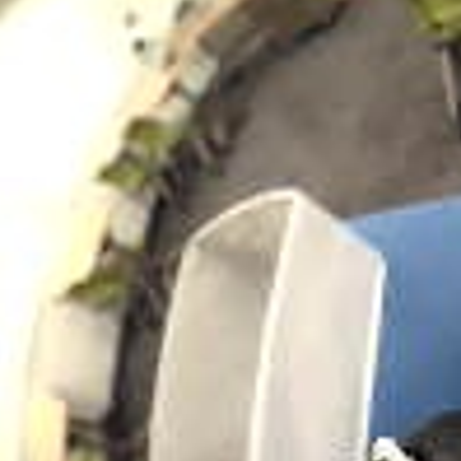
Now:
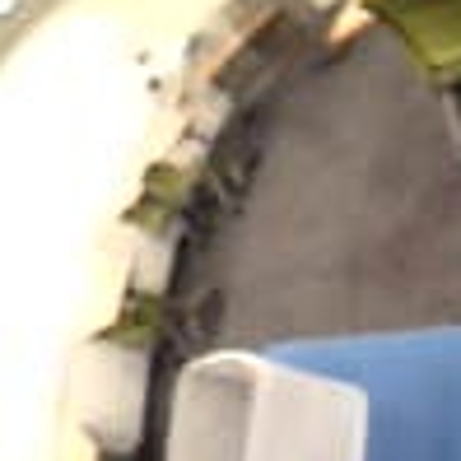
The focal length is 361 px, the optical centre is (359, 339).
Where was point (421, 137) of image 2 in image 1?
[413, 97]
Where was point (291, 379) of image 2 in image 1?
[319, 218]
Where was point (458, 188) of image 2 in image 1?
[450, 143]
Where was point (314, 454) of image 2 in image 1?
[337, 308]
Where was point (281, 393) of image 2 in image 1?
[310, 229]
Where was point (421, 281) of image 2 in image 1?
hidden
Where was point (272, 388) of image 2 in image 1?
[301, 222]
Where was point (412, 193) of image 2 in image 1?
[402, 146]
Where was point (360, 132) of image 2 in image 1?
[351, 93]
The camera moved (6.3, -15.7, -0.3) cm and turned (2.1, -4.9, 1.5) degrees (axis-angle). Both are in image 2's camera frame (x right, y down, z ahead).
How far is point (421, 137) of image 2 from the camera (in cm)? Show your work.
In image 1: (413, 97)
Lens distortion: too large to triangulate
Depth by eye ≈ 141.7 cm
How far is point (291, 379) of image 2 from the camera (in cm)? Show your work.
In image 1: (319, 218)
Lens distortion: small
With the camera's turn undone = (319, 218) rotated by (-2.1, 4.9, -1.5) degrees = (347, 234)
Disparity in y = 234 - 379 = -145 px
Pixels from centre = 234 - 339 = -105 px
Depth = (focal length × move down - pixels from centre × move ahead) / disparity = (361 × (-15.7) - (-105) × (-0.3)) / (-145) = (-5667.7 - 31.5) / (-145) = -5699.2 / (-145) = 39.3 cm
